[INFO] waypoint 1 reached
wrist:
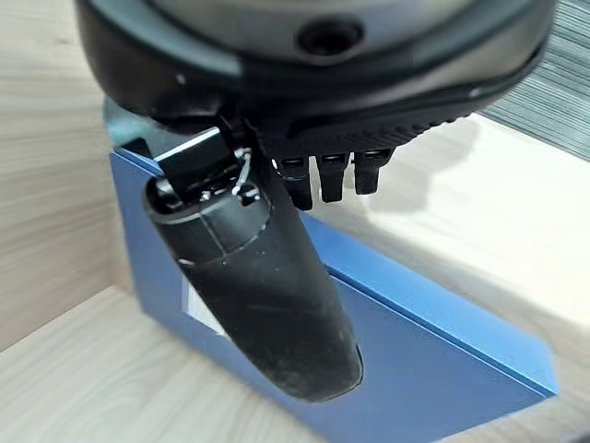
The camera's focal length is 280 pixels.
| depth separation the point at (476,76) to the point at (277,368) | 3.6cm |
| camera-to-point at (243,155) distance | 6.0cm |
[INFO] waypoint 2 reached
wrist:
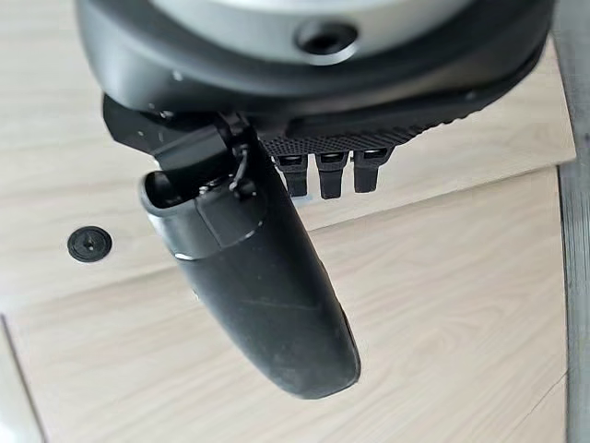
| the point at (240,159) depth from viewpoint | 5.6cm |
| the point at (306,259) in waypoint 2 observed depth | 6.7cm |
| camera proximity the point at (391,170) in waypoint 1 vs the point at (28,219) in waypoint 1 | the point at (391,170) in waypoint 1 |
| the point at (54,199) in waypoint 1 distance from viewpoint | 25.9cm |
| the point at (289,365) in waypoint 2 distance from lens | 7.5cm |
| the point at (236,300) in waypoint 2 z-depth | 6.2cm |
